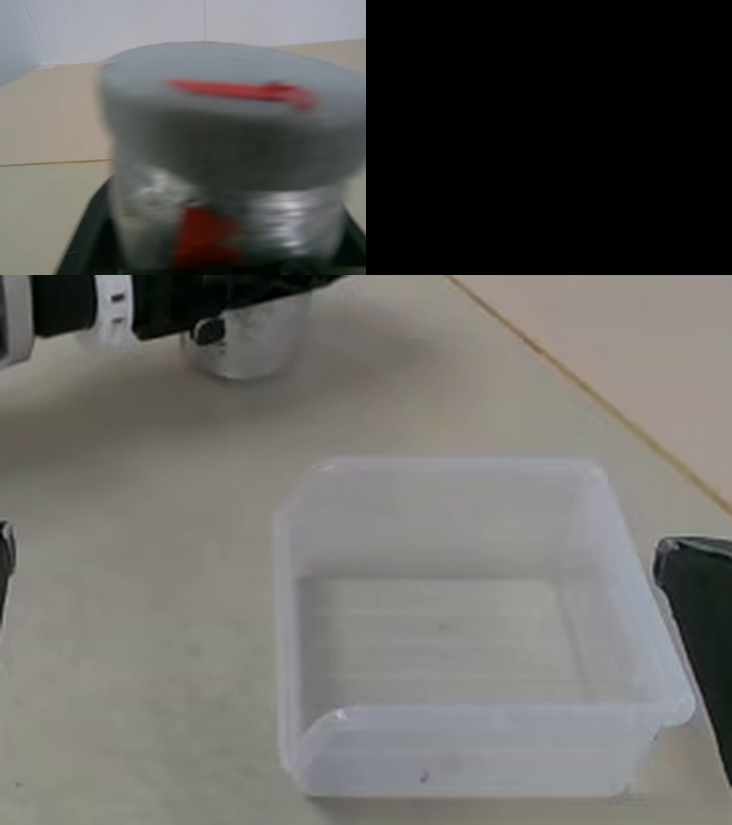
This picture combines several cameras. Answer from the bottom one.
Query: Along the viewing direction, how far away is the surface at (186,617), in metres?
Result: Looks like 0.315 m.
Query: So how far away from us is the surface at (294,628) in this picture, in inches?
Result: The camera is 12.1 in from the surface at (294,628).
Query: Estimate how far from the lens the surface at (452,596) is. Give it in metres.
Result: Looks like 0.335 m.
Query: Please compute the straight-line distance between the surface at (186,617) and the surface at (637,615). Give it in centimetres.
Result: About 13.1 cm.
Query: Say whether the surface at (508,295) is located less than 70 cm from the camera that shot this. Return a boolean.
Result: true
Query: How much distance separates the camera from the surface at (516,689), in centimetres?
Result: 31.5 cm.
